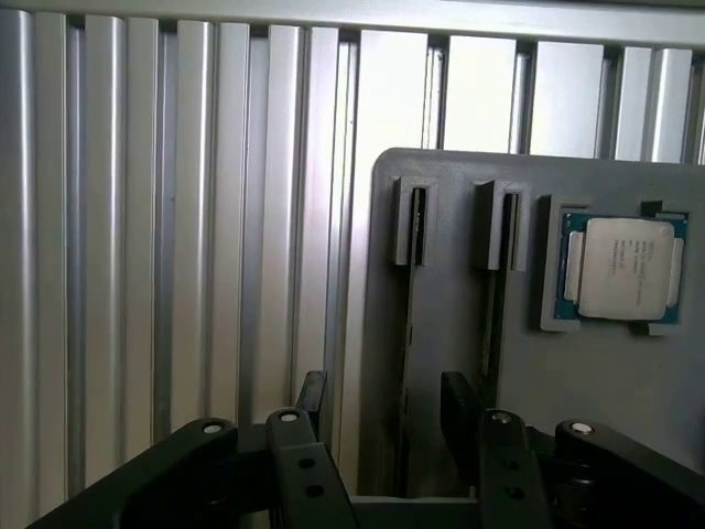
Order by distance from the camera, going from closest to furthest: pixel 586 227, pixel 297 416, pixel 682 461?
pixel 297 416
pixel 586 227
pixel 682 461

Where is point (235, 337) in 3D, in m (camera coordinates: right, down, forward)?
(-0.054, 0.031, 0.200)

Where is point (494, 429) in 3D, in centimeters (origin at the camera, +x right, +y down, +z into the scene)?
(3.2, 3.6, 9.7)

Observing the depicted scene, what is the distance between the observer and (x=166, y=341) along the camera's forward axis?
0.201 metres

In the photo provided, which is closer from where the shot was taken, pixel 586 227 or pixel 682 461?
pixel 586 227

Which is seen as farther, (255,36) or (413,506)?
(255,36)

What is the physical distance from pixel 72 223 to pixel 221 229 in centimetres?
6.9

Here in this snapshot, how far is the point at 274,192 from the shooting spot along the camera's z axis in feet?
0.643

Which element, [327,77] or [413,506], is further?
[327,77]

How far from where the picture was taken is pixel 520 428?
0.318 feet

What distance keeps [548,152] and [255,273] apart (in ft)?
0.475

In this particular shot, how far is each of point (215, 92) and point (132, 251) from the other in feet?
0.267

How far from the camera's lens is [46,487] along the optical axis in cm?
20.4

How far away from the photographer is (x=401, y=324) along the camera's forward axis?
0.644 feet

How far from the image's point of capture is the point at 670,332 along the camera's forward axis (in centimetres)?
18.5

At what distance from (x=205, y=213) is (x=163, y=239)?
0.92 inches

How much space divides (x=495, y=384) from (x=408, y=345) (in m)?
0.040

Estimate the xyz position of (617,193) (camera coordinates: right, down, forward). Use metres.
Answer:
(0.118, -0.034, 0.191)

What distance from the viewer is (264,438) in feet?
0.325

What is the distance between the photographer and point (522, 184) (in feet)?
0.546

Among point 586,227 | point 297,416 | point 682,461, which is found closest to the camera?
point 297,416

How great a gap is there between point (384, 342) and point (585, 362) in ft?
0.301

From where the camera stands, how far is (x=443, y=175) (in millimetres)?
191
